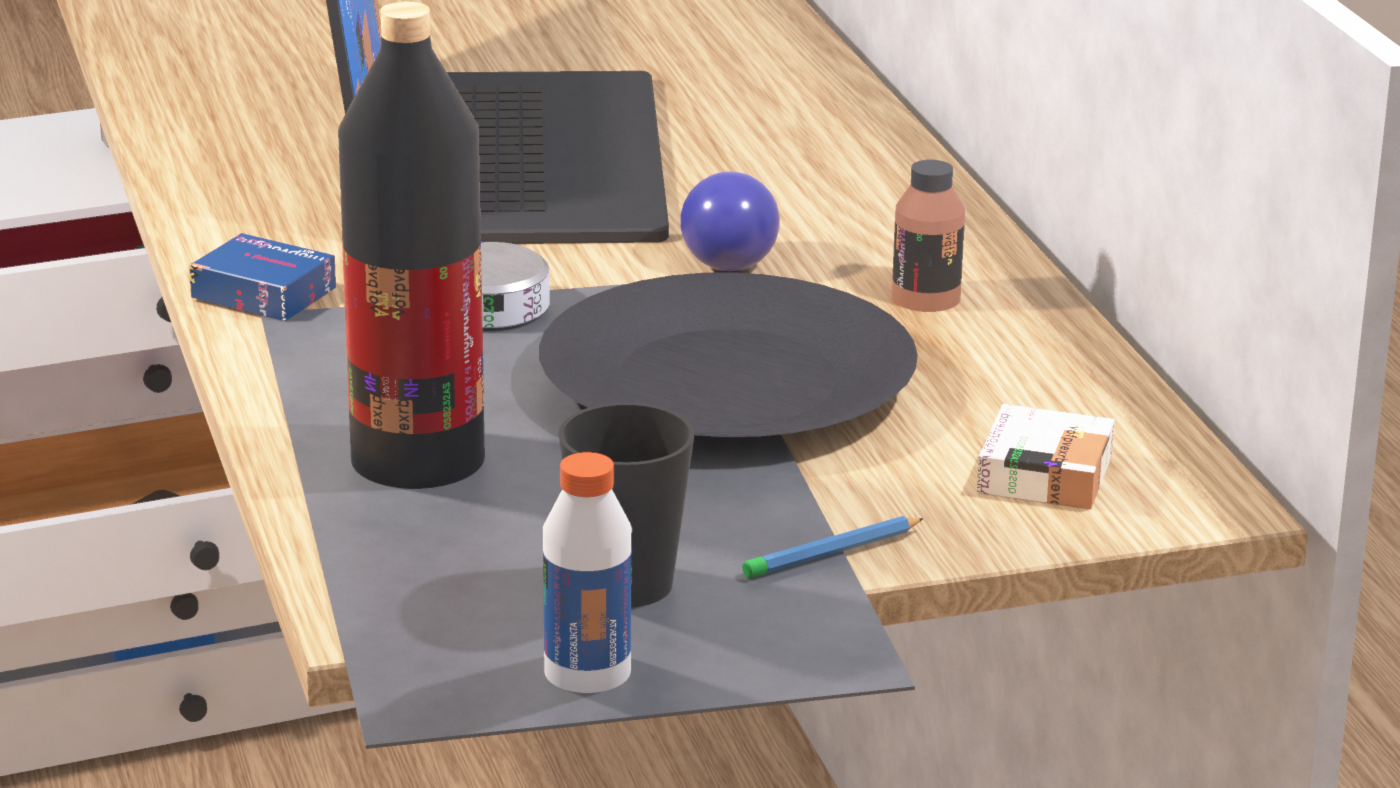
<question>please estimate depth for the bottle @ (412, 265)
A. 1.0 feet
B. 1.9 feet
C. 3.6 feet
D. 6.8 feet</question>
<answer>D</answer>
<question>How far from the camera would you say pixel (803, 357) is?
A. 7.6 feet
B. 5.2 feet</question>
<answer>A</answer>
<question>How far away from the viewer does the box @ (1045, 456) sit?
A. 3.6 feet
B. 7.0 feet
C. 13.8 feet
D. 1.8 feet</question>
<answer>B</answer>
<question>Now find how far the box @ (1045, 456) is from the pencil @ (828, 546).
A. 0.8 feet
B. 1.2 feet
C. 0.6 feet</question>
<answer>C</answer>
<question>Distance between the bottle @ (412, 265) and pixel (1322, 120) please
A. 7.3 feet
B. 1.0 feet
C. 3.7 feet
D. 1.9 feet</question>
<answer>D</answer>
